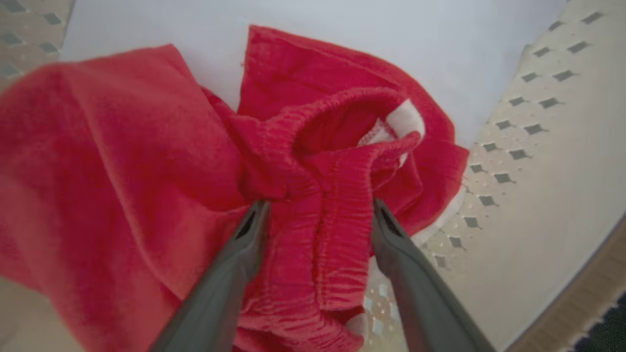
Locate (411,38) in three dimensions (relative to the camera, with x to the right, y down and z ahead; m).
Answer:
(0.054, -0.083, 0.130)

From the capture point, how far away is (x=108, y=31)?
11.0cm

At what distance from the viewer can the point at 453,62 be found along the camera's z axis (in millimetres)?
134

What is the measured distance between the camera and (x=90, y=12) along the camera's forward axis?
4.13 inches

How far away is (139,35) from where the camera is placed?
11.4cm

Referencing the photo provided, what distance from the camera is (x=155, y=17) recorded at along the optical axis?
113mm

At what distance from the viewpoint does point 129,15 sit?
11.0 cm

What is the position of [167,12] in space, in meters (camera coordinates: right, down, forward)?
(-0.073, -0.087, 0.114)

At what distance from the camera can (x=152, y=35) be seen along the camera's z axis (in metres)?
0.12

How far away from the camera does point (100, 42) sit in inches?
4.34

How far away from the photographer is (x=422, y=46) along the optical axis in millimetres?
132

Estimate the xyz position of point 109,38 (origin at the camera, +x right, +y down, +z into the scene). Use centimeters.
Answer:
(-10.1, -7.3, 11.1)
